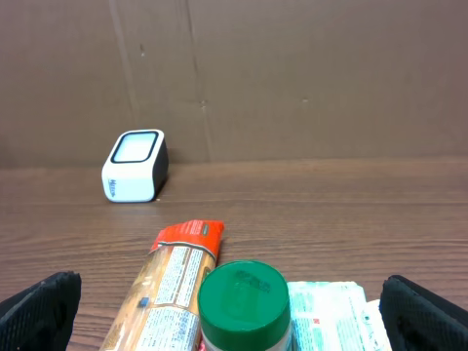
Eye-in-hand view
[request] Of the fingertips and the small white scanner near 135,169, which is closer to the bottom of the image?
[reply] The fingertips.
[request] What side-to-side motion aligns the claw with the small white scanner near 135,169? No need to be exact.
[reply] 158 mm left.
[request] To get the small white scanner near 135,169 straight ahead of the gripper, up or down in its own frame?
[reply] Down.
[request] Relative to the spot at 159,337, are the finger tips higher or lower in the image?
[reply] Higher.
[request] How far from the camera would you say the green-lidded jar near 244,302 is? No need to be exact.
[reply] About 214 mm.
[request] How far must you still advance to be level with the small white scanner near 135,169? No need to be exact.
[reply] About 394 mm.
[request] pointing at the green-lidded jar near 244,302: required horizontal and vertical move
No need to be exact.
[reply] 8 mm right and 97 mm down.
